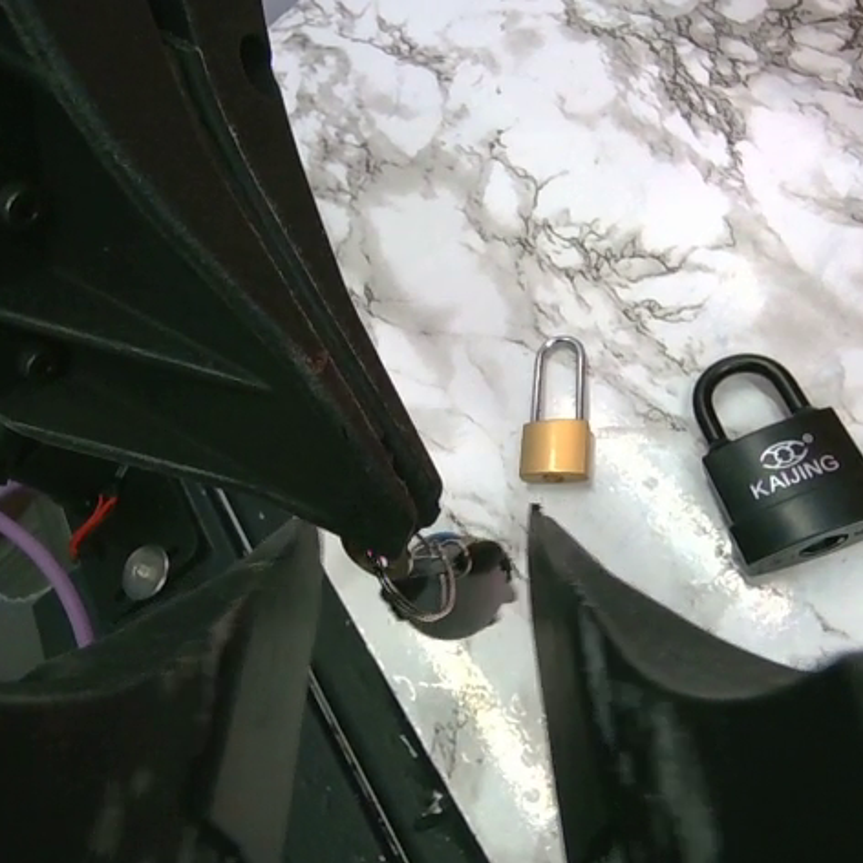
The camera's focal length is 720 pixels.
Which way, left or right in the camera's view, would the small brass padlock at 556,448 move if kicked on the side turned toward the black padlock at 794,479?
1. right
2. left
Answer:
2. left
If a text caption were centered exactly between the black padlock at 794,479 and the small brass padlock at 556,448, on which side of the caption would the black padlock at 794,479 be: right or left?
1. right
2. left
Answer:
1. right
